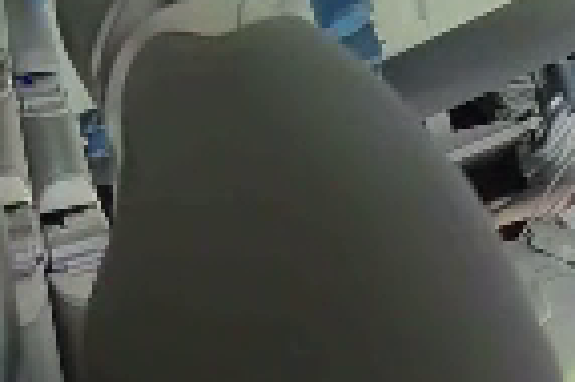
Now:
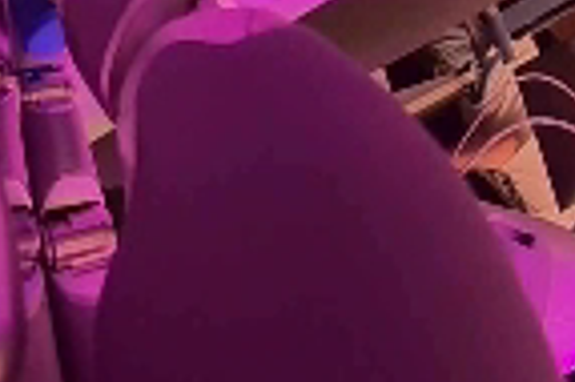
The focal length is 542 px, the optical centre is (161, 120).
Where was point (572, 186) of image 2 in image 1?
out of view
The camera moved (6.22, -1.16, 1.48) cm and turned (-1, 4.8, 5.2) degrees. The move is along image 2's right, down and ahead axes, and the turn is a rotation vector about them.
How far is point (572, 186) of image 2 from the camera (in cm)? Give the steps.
In image 1: out of view, so can't triangulate
Estimated depth ~ 121.8 cm
